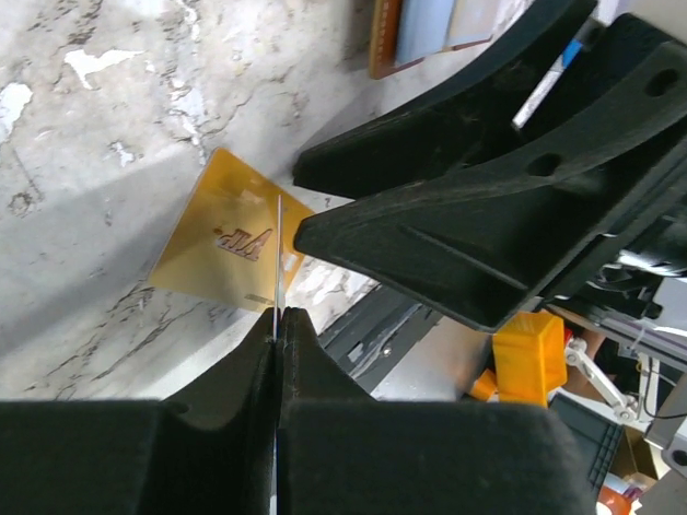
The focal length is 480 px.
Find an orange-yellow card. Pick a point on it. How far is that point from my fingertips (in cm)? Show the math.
Where the fingertips would meet: at (282, 317), depth ≈ 14.9 cm
Orange-yellow card: at (218, 262), depth ≈ 18.8 cm
Forward = object depth − fingertip depth = 18.8 − 14.9 = 3.9 cm
Right of the fingertips ≈ -2.7 cm
Down from the fingertips ≈ -1.7 cm
Distance = √(forward² + right² + down²) = √(3.9² + (-2.7)² + (-1.7)²) = 5.0 cm
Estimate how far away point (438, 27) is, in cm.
20.9
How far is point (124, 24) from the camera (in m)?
0.121
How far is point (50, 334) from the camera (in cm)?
14.2
